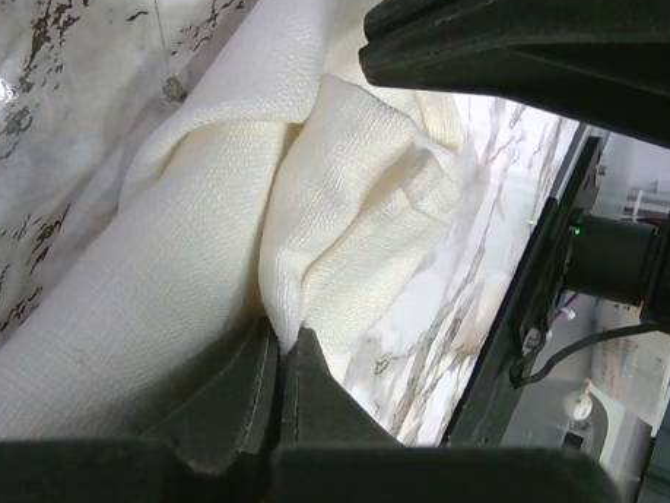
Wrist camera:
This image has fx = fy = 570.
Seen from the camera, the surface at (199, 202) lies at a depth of one hundred five millimetres.
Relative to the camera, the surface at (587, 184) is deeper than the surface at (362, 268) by three hundred thirty-two millimetres.
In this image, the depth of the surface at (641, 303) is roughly four hundred eighteen millimetres.
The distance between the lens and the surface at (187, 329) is one hundred six millimetres.
